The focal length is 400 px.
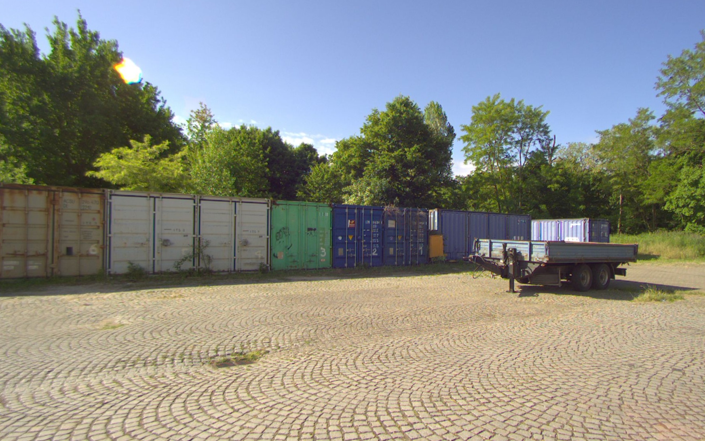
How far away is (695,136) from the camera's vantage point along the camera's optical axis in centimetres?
3587

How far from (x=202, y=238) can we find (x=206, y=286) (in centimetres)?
335

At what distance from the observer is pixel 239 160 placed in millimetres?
35211

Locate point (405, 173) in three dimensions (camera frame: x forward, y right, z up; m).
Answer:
(34.23, 4.60, 3.89)

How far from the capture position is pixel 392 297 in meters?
9.18

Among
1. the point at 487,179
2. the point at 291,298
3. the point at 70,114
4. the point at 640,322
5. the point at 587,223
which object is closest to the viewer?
the point at 640,322

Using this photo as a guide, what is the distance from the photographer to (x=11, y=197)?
10.9m

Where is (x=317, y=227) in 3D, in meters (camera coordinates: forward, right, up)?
(15.32, -1.31, -0.26)

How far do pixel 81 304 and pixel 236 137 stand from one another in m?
34.6

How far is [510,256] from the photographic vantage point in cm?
1079

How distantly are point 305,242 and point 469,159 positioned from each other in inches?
1257

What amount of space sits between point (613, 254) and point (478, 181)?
30043 mm

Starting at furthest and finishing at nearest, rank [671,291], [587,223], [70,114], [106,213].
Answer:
1. [70,114]
2. [587,223]
3. [106,213]
4. [671,291]

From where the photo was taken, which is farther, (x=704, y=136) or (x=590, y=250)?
(x=704, y=136)

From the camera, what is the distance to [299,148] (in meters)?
66.1

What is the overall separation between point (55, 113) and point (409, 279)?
3033cm

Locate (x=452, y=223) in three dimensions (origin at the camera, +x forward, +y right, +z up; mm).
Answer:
(19660, 5014, -160)

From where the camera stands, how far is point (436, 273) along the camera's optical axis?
13822 millimetres

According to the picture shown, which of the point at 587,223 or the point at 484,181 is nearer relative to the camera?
the point at 587,223

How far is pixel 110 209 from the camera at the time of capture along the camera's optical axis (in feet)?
39.4

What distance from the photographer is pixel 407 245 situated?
17.5 metres

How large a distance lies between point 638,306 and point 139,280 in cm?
1212

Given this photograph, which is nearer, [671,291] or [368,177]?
[671,291]
